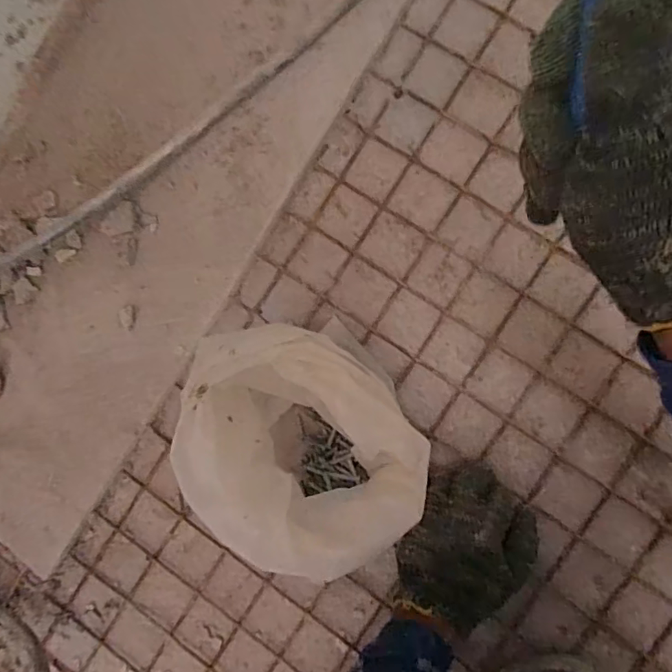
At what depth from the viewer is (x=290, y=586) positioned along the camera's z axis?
0.522 meters

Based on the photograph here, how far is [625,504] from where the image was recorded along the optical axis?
0.475 metres

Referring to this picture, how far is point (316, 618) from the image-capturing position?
52.0cm

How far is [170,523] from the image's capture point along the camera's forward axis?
54.3 cm

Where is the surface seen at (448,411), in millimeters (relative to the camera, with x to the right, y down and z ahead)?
(112, 75, 502)

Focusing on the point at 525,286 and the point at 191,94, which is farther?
the point at 191,94

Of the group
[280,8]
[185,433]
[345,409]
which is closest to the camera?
[185,433]

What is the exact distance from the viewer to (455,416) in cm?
50.2

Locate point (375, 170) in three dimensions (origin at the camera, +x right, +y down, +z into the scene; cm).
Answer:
(4.0, -17.0, 51.8)

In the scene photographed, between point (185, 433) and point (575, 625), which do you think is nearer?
point (185, 433)

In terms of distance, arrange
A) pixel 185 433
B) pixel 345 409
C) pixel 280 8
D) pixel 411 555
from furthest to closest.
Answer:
pixel 280 8, pixel 411 555, pixel 345 409, pixel 185 433

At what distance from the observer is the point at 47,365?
0.554 metres

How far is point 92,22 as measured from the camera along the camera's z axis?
0.544 meters

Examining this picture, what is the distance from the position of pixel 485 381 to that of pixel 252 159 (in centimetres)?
32.7

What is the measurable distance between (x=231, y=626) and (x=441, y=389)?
1.092ft

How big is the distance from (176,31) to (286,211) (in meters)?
0.232

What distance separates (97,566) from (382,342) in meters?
0.395

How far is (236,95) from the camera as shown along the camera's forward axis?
1.718 ft

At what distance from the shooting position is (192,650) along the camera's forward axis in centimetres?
53.7

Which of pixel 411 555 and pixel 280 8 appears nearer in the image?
pixel 411 555

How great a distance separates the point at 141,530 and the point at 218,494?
0.810 feet

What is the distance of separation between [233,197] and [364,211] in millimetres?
138

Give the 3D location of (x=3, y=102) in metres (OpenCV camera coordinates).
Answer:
(-0.341, -0.240, 0.520)
